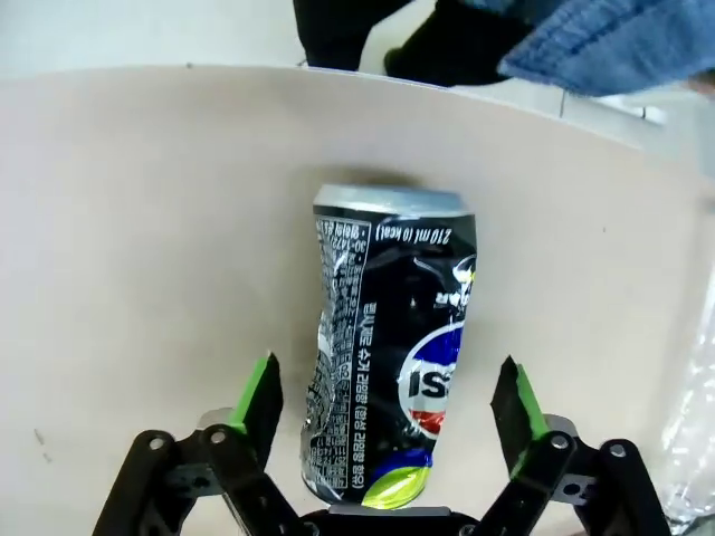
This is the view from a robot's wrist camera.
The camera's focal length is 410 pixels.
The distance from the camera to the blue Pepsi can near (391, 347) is 0.122 m.
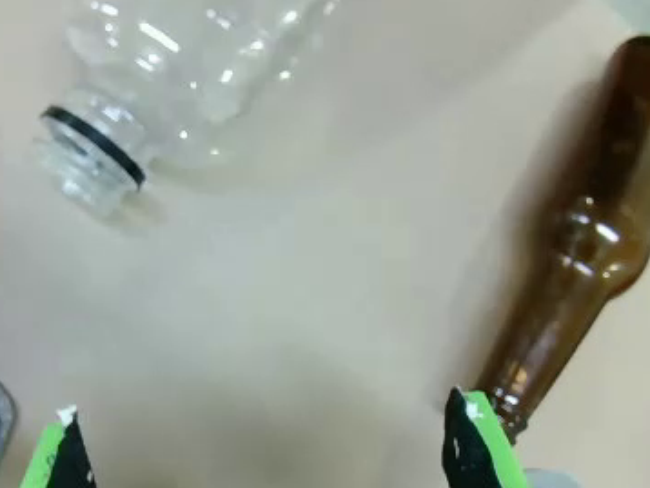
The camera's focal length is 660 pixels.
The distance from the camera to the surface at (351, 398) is 0.257 m.
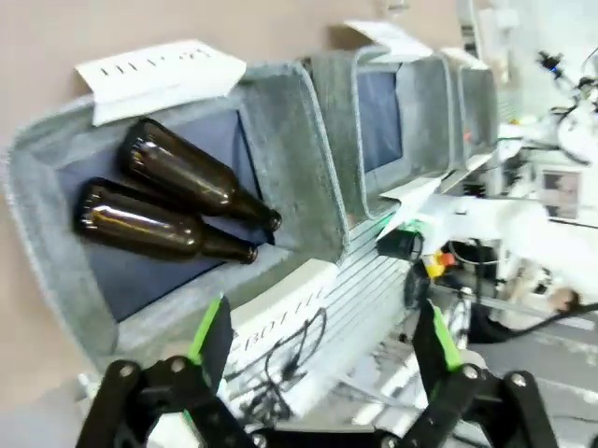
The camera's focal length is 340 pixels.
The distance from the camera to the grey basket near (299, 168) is 0.378 m.
